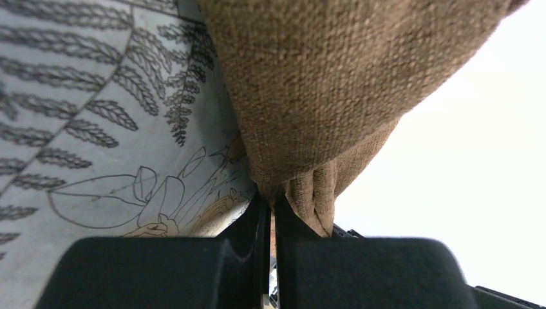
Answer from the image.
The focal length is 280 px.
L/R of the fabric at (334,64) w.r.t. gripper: right
